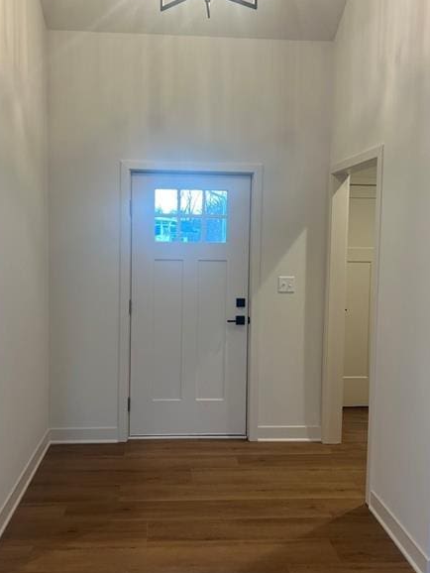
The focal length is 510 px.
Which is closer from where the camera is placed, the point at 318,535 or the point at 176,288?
the point at 318,535

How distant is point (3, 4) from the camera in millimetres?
2487

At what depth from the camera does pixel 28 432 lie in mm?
3120

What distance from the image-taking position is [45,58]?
3.41m

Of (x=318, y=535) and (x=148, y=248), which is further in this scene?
(x=148, y=248)

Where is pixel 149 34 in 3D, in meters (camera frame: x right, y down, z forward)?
(-0.46, -1.74, 3.46)

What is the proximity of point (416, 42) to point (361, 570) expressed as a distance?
8.07 feet

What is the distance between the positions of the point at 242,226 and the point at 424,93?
5.51 feet

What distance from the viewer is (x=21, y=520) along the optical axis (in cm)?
271

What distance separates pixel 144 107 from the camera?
3531 mm

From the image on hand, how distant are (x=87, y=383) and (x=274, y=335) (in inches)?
55.2

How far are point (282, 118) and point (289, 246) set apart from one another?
920 mm

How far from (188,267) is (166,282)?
0.63 ft

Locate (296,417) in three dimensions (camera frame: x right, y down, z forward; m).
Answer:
(0.61, 0.97, 3.83)

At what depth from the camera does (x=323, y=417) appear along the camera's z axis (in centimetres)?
379

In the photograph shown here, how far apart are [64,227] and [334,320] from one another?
2040mm

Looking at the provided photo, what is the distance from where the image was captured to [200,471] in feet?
10.9

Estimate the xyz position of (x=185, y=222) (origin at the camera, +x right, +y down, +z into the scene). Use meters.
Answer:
(-0.21, -0.47, 3.70)

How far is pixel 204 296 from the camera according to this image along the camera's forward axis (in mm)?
3762

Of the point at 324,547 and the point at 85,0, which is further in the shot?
the point at 85,0

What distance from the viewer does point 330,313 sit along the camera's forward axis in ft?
12.1
